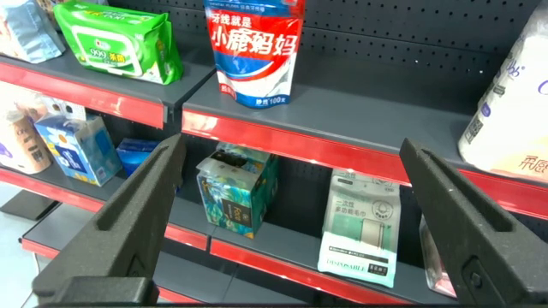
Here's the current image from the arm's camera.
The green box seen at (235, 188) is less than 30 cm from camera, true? No
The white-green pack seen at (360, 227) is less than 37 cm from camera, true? No
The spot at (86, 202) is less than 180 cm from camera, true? Yes
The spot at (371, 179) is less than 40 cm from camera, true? No
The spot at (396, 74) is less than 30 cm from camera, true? No
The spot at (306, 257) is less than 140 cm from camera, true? Yes
